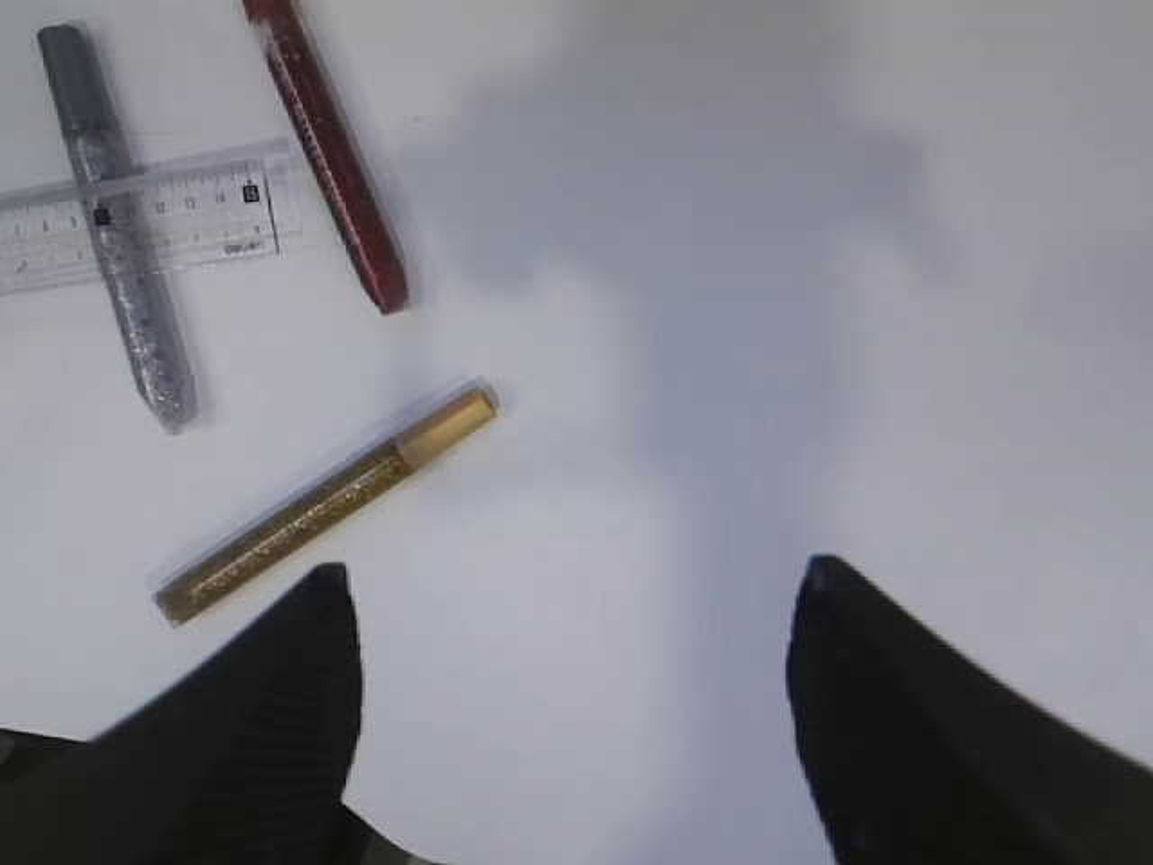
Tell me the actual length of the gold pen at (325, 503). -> ~13.1 cm
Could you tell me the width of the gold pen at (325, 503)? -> ~1.5 cm
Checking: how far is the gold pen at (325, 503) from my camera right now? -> ~28.9 cm
